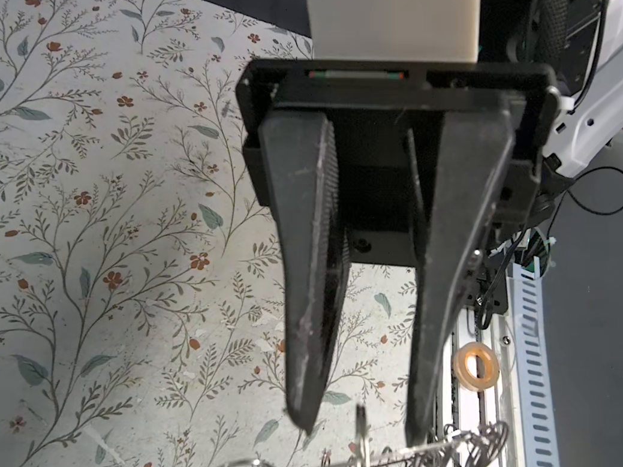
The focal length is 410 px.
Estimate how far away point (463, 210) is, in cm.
10.7
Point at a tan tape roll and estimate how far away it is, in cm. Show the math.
Location: (473, 351)
Endpoints: (456, 376), (497, 356)
Size in pixels = sqrt((497 - 456)^2 + (376 - 356)^2) = 46 px
Physical size ≈ 5.0 cm
Depth = focal length * physical size / size in pixels = 410 * 5.0 / 46 = 44.6 cm
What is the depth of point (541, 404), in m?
0.434
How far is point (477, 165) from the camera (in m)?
0.111
